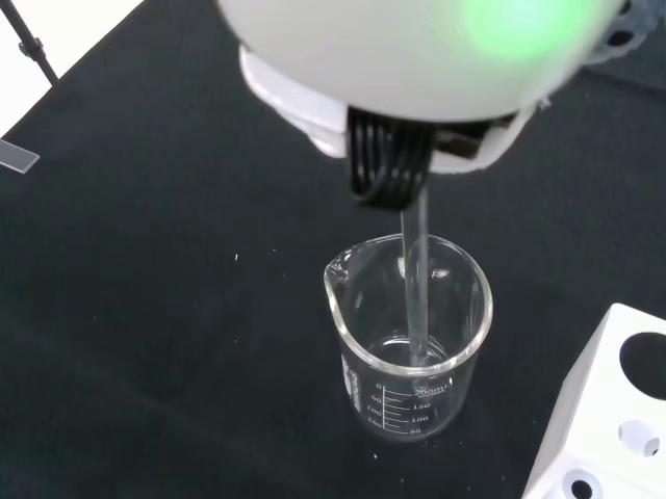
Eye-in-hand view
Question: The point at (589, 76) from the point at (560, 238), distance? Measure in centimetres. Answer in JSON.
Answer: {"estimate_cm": 15.0}

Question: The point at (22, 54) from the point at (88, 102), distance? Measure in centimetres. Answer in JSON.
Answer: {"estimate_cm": 11.4}

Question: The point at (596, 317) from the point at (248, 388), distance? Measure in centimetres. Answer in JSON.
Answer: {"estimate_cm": 19.9}

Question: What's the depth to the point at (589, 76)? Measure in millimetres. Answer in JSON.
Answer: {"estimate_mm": 468}

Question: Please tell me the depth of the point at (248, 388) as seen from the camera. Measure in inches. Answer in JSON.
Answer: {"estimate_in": 13.8}

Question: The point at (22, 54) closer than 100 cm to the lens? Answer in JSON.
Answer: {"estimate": true}

